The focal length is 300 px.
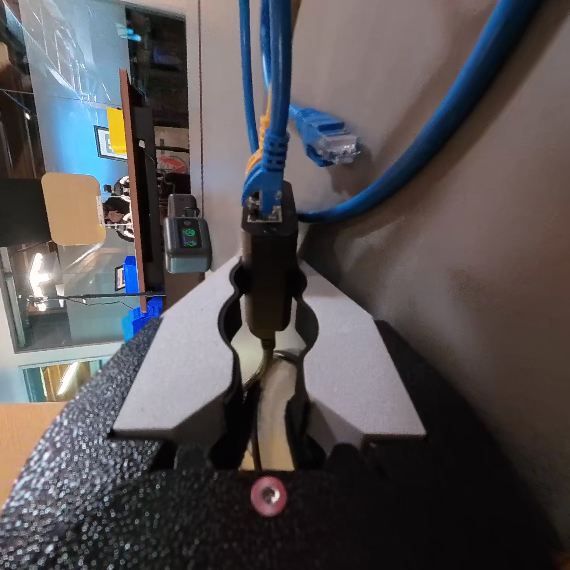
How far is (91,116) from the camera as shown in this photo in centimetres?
313.0

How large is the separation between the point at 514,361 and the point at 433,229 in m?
0.037

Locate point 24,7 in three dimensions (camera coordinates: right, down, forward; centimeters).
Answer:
(-250.5, -267.1, 272.2)

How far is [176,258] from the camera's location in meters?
0.385

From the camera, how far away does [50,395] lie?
377.7 cm

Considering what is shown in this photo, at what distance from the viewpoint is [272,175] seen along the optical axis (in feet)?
0.334

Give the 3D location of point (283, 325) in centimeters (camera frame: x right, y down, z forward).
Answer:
(-0.1, 1.8, 13.3)

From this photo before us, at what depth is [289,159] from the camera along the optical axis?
0.164m

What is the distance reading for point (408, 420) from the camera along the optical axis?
6.7 cm

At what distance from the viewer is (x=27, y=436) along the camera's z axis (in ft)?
1.519

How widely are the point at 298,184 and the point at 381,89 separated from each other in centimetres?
6.3

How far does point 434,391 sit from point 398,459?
22mm

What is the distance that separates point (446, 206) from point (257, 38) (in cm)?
20.2

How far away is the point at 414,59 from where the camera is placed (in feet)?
0.284

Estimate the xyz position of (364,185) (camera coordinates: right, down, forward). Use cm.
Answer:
(2.8, -3.6, 10.9)

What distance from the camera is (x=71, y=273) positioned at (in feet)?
11.077

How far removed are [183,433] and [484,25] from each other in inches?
4.35

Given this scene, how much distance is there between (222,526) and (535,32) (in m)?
0.104
